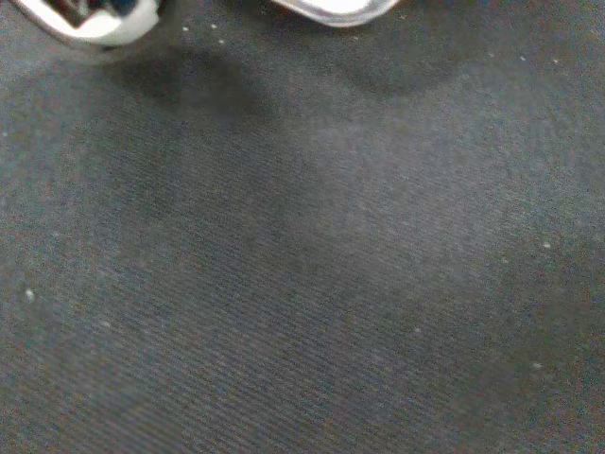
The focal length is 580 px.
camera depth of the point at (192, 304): 8.7 cm
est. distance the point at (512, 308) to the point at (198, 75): 7.5 cm
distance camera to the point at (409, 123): 10.9 cm
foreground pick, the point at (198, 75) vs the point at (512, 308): the point at (512, 308)
